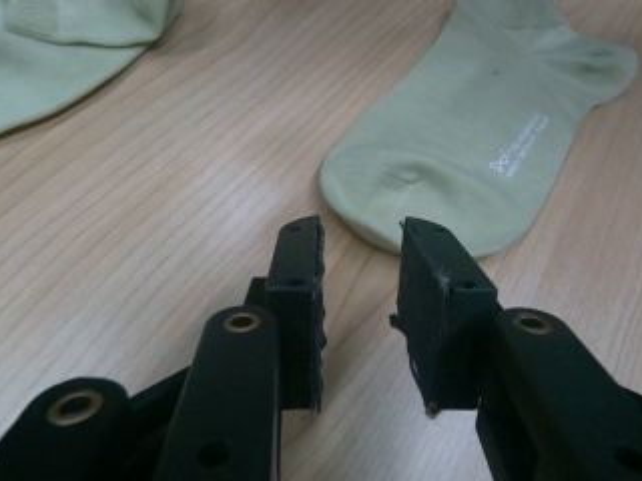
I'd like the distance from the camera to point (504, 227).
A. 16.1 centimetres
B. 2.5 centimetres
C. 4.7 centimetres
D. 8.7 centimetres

A. 16.1 centimetres

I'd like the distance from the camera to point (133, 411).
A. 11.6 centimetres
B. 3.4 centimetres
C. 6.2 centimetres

C. 6.2 centimetres

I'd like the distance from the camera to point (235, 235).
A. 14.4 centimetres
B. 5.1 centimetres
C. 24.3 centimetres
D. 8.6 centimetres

A. 14.4 centimetres

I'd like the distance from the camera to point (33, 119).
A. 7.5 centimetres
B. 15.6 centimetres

B. 15.6 centimetres

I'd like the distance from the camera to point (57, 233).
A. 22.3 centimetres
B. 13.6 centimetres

B. 13.6 centimetres

